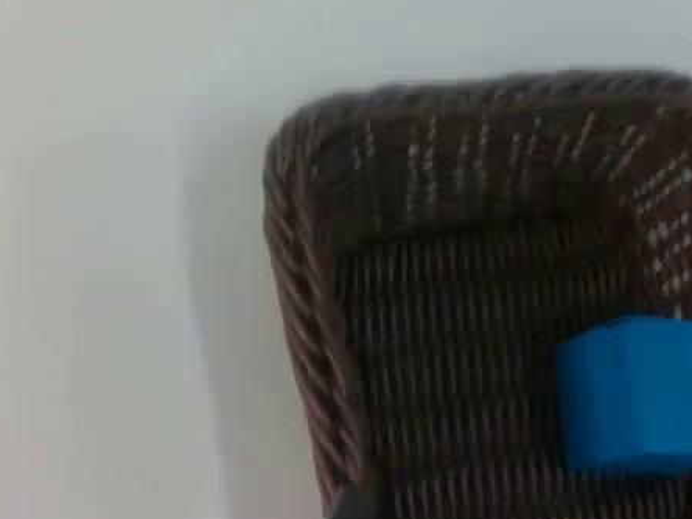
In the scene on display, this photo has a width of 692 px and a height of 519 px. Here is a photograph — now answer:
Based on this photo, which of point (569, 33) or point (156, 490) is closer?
point (156, 490)

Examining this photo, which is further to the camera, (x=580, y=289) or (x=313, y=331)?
(x=580, y=289)

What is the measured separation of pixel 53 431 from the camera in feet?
1.16

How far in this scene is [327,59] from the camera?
1.410 feet

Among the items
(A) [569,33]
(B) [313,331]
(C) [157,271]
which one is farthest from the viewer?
(A) [569,33]

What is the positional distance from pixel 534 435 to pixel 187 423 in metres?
0.14

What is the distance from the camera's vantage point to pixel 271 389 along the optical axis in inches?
14.78

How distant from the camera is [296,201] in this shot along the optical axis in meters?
0.33

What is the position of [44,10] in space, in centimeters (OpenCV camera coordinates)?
(-12.6, -10.5, 40.9)

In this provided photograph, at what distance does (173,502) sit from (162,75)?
0.585ft

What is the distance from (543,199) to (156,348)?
0.569 feet

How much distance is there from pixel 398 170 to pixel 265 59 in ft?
0.30

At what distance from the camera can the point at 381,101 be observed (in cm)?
35.0

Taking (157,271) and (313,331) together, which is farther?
(157,271)

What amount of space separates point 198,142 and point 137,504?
0.491 feet

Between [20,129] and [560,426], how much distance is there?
0.25 m

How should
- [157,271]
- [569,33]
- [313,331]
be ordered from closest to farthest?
[313,331] < [157,271] < [569,33]

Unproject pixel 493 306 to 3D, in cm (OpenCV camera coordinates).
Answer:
(6.2, 2.0, 39.6)

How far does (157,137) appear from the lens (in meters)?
0.40

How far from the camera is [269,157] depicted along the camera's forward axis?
33.6 centimetres

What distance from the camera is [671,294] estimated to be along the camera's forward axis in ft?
1.30

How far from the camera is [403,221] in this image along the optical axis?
1.293 feet

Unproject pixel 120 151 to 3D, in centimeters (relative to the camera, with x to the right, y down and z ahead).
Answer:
(-9.2, -4.4, 39.6)
